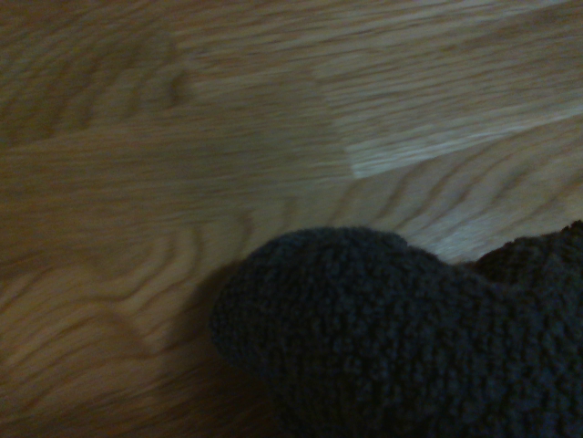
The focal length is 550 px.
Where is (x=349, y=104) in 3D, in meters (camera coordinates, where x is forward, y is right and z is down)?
(0.218, 0.022, -0.043)

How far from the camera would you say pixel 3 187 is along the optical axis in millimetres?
206

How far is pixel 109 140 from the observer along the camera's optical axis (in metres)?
0.212

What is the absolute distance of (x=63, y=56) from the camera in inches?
8.47

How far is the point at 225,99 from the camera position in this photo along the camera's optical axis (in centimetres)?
21.5

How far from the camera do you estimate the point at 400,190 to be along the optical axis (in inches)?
8.35

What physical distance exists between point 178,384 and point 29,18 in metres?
0.154

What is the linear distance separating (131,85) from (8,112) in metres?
0.047

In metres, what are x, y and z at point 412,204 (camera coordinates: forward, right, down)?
(0.211, 0.046, -0.004)

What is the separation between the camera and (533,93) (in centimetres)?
22.5

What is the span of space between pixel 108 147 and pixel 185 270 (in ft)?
0.186

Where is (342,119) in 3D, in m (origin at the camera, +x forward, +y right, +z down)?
(0.217, 0.020, -0.037)

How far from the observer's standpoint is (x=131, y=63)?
216mm

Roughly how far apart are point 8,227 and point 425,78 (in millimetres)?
169

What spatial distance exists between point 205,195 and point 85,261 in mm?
48

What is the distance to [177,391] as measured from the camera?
19.0cm

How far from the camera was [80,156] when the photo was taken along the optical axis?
0.210 metres

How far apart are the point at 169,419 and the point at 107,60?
13.5cm
